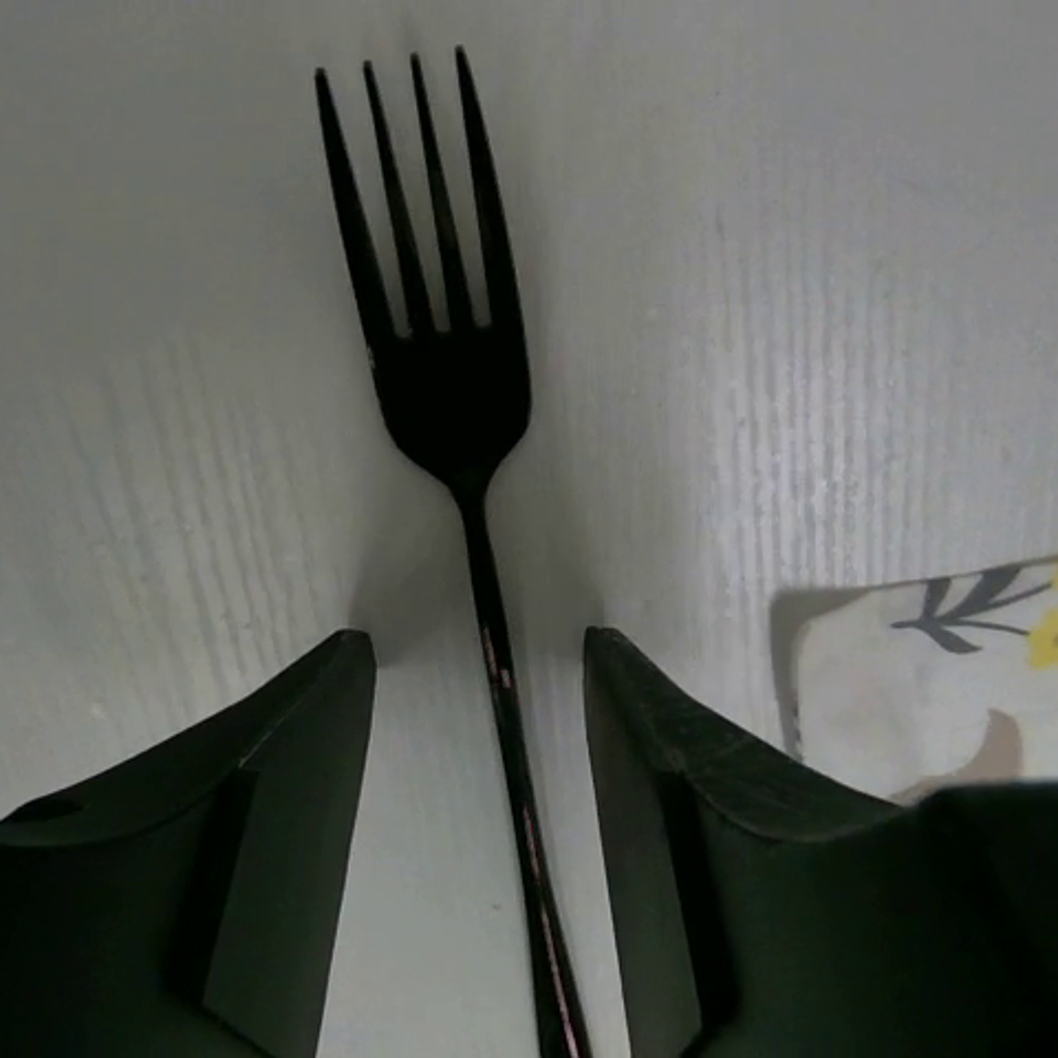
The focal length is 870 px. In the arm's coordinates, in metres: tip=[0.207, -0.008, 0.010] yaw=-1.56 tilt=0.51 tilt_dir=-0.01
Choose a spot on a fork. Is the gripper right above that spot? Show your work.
Fork: pixel (450, 378)
Spot straight below the gripper: (470, 635)
Offset right in the image ~ -0.003 m
Offset up in the image ~ 0.045 m
Image right, in the arm's axes = (cos(yaw), sin(yaw)) = (cos(-1.56), sin(-1.56)) = (0.011, -1.000)
Image up, in the arm's axes = (-sin(yaw), cos(yaw)) = (1.000, 0.011)
Move = offset right * image right + offset up * image up = -0.003 * (0.011, -1.000) + 0.045 * (1.000, 0.011) = (0.045, 0.003) m
New position = tip + move = (0.207, -0.008) + (0.045, 0.003) = (0.252, -0.005) m
Length of the move = sqrt(0.045**2 + 0.003**2) = 0.045 m
Lined up (within 0.02 m)? 0.045 >= 0.02, so no
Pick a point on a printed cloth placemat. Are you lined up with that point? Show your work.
Printed cloth placemat: pixel (984, 662)
Spot straight below the gripper: (470, 635)
Offset right in the image ~ 0.090 m
Offset up in the image ~ -0.006 m
Image right, in the arm's axes = (cos(yaw), sin(yaw)) = (cos(-1.56), sin(-1.56)) = (0.011, -1.000)
Image up, in the arm's axes = (-sin(yaw), cos(yaw)) = (1.000, 0.011)
Move = offset right * image right + offset up * image up = 0.090 * (0.011, -1.000) + (-0.006) * (1.000, 0.011) = (-0.005, -0.090) m
New position = tip + move = (0.207, -0.008) + (-0.005, -0.090) = (0.202, -0.098) m
Length of the move = sqrt((-0.005)**2 + (-0.090)**2) = 0.090 m
Lined up (within 0.02 m)? 0.090 >= 0.02, so no
